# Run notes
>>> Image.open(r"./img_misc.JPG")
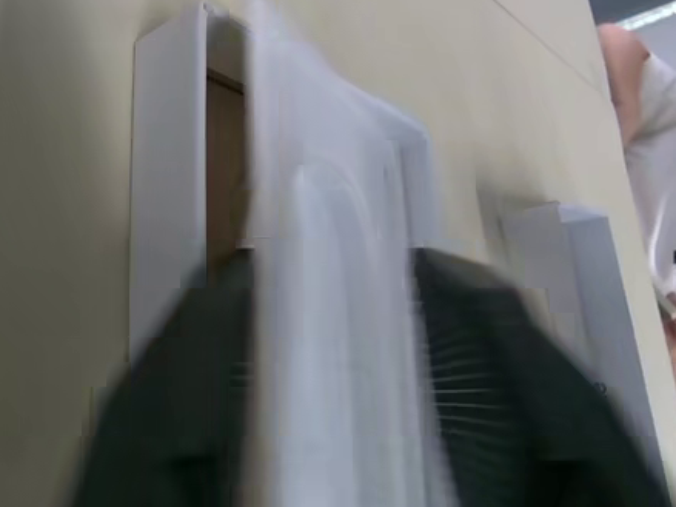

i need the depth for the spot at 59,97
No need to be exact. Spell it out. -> One hundred six millimetres
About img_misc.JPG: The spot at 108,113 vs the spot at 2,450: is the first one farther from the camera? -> Yes
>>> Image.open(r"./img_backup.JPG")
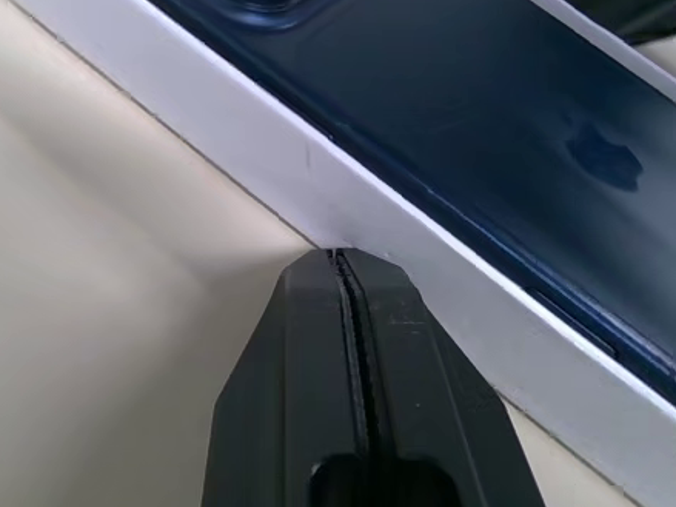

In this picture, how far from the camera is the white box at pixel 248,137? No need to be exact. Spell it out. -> Ninety-six millimetres
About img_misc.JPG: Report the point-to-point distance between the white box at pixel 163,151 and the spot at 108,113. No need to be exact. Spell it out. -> Fourteen millimetres
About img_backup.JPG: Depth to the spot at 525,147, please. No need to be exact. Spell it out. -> One hundred seven millimetres
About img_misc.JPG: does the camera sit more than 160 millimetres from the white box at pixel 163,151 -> No
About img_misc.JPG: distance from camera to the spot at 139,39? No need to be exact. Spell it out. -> One hundred twenty-three millimetres
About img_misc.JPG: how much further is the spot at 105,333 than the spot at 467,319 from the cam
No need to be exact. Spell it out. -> Twenty-four millimetres
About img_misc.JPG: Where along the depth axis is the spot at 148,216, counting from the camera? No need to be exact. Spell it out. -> One hundred fourteen millimetres
